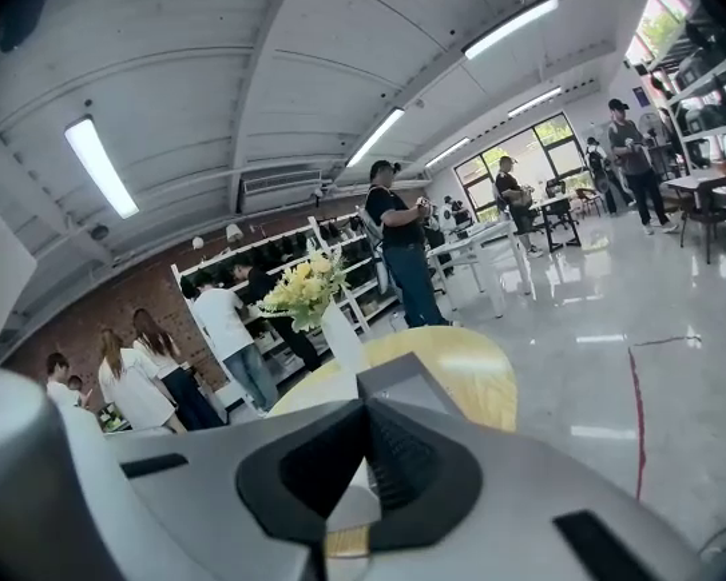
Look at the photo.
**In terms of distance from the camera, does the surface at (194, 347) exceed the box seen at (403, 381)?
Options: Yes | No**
Yes

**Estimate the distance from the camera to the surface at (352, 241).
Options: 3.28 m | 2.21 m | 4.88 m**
3.28 m

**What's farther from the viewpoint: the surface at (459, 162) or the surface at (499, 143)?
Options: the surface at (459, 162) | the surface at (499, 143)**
the surface at (459, 162)

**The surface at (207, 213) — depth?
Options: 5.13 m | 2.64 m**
2.64 m

